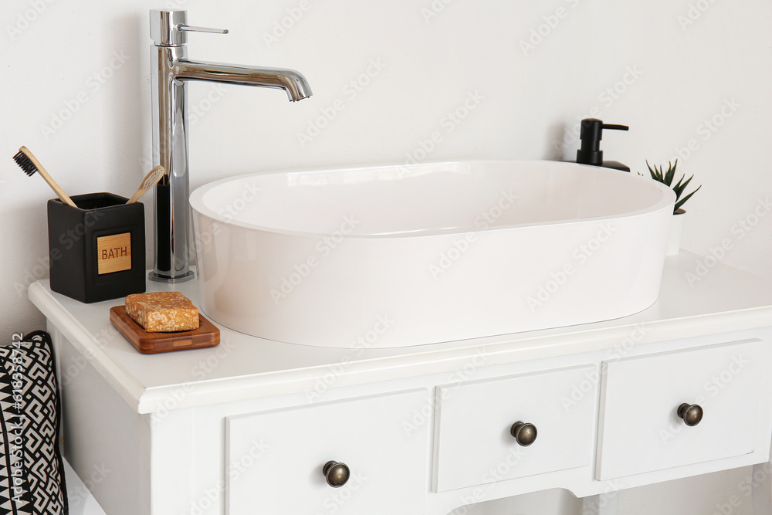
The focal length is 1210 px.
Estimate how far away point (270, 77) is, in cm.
135.9
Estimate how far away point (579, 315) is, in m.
1.348
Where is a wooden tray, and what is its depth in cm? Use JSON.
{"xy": [164, 338], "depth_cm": 124.4}
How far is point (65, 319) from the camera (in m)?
1.338
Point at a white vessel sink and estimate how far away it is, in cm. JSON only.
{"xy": [429, 250], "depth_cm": 125.4}
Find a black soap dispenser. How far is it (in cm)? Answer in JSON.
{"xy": [594, 144], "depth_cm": 170.7}
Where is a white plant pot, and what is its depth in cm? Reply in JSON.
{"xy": [675, 232], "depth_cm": 164.9}
